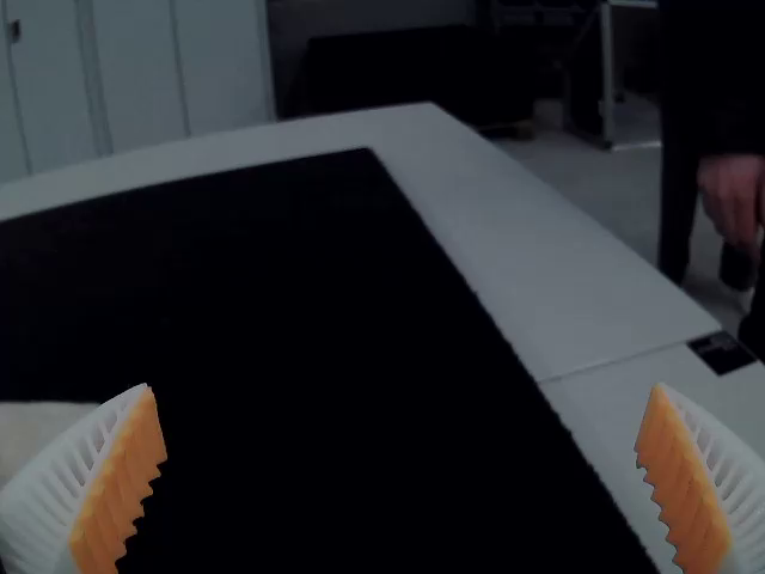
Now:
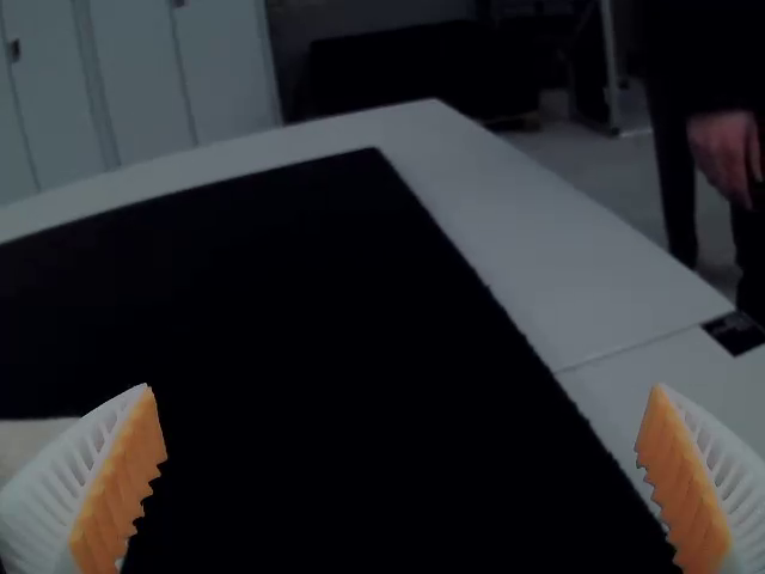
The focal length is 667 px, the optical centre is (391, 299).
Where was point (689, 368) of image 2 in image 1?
[673, 385]
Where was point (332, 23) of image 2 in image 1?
[332, 21]
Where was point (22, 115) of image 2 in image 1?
[18, 96]
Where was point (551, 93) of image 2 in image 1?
[546, 103]
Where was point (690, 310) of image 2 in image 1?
[677, 328]
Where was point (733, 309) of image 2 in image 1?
[720, 328]
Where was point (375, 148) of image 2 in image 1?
[368, 149]
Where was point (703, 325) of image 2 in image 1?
[689, 343]
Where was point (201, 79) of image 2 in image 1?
[198, 70]
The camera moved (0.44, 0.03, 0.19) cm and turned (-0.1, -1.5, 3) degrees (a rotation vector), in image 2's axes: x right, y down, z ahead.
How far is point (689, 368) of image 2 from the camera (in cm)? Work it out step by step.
Match in image 1: (673, 385)
Lens distortion: too large to triangulate
Depth ~ 43.0 cm
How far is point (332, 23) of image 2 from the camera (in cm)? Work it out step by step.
Match in image 1: (332, 21)
Lens distortion: too large to triangulate
Depth ~ 351.8 cm
